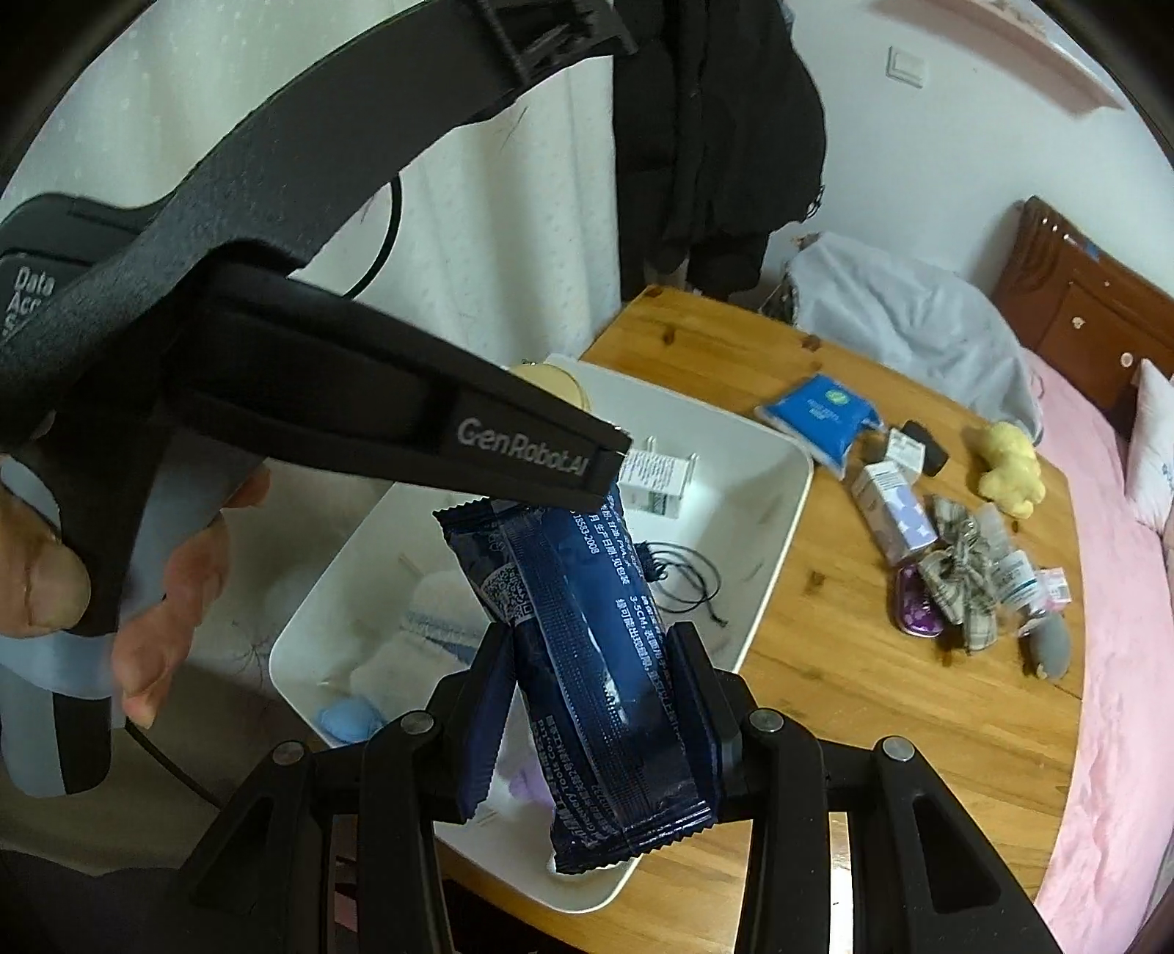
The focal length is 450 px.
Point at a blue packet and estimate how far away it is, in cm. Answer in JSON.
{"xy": [556, 574], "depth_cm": 10.9}
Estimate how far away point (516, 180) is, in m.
0.319
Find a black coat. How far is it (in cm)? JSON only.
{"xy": [703, 197], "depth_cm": 46.0}
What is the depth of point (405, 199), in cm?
25.0
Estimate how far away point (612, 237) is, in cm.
49.2
